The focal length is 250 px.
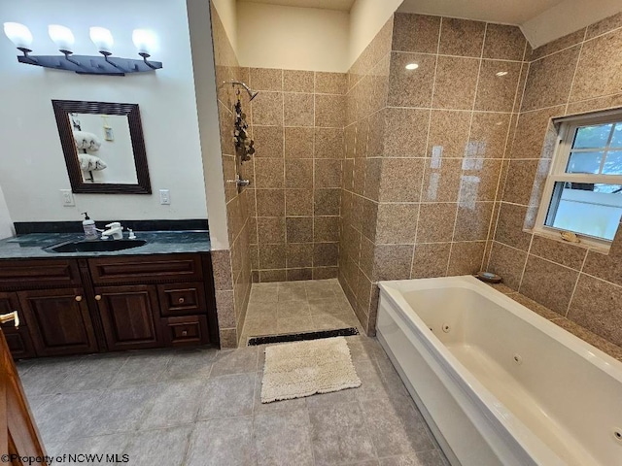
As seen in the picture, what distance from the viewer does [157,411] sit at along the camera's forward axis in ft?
4.67

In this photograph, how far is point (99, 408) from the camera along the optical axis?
1435mm

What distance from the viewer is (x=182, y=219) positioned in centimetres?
214

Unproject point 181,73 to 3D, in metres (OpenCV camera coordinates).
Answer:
(-0.99, -1.21, 1.87)

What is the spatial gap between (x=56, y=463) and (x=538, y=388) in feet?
8.33

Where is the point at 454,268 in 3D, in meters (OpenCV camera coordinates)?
(1.17, 0.29, 2.01)

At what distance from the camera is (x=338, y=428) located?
1.35 m

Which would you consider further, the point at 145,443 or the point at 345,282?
the point at 345,282

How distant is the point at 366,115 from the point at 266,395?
2.11m

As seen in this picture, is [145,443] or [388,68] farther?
[388,68]

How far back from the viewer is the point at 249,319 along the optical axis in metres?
2.26

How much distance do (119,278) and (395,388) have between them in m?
1.95

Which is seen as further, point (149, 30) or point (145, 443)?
point (149, 30)

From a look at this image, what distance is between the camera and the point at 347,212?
2.54 meters

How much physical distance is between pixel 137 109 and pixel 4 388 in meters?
1.94

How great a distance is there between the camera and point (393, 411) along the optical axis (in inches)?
56.7

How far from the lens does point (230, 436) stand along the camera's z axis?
1.30 metres

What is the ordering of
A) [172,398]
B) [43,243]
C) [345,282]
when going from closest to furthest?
[172,398], [43,243], [345,282]

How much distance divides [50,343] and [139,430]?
0.99m

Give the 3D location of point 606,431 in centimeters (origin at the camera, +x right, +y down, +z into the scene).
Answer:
(133, 90, 111)

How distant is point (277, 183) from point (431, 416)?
221 cm

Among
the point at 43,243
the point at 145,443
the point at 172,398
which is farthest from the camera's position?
the point at 43,243

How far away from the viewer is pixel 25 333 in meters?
1.64
